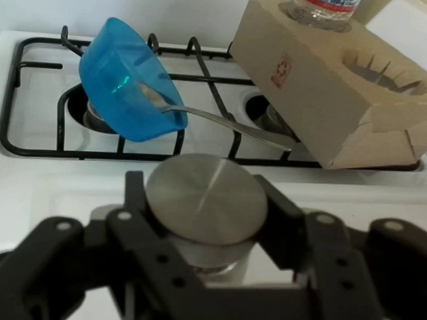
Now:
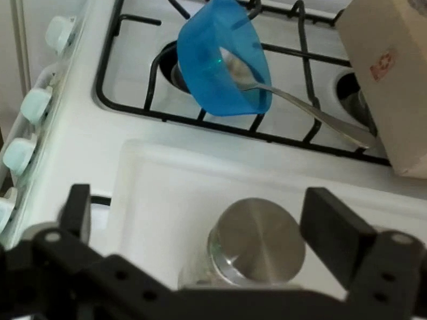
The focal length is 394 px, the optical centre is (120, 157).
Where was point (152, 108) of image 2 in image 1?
[66, 148]
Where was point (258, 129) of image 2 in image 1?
[182, 152]
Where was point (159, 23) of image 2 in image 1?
[61, 67]
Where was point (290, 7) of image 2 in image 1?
[185, 46]
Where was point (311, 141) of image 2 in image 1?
[236, 156]
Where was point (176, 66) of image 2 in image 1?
[88, 112]
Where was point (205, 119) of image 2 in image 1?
[125, 150]
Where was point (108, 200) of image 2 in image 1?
hidden
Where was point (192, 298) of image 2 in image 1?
on the gripper
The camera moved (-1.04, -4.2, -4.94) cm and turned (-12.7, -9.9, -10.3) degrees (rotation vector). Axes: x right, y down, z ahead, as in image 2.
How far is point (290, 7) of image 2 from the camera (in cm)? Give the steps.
Same point in image 1: (185, 46)
Lens distortion: small
With the camera's turn undone = (185, 46) rotated by (12.7, 9.9, 10.3) degrees = (298, -42)
Disparity in y = -42 - 7 = -49 px
Pixels from centre = -42 - 157 = -199 px
Depth = (focal length * move down - pixels from centre * move ahead) / disparity = (394 * (-4.2) - (-199) * (-4.94)) / (-49) = (-1654.8 - 983.06) / (-49) = -2637.86 / (-49) = 53.8 cm
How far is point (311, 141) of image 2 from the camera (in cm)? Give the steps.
Same point in image 1: (236, 156)
Lens distortion: small
With the camera's turn undone = (236, 156) rotated by (12.7, 9.9, 10.3) degrees = (324, 94)
Disparity in y = 94 - 141 = -47 px
Pixels from centre = 94 - 157 = -63 px
Depth = (focal length * move down - pixels from centre * move ahead) / disparity = (394 * (-4.2) - (-63) * (-4.94)) / (-47) = (-1654.8 - 311.22) / (-47) = -1966.02 / (-47) = 41.8 cm
